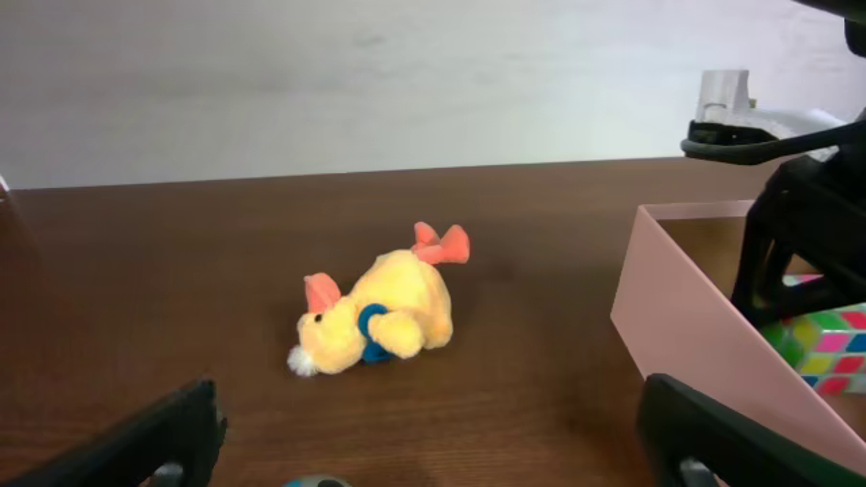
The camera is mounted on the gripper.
- Of the two ends of the x-interval covering the yellow plush duck at pixel (371, 325) and the colour cube at pixel (819, 338), which, left or right, is set by the yellow plush duck at pixel (371, 325)?
- left
- If the image were flipped top-to-bottom, would the colour cube at pixel (819, 338) lie to the right or left of the yellow plush duck at pixel (371, 325)?
- right
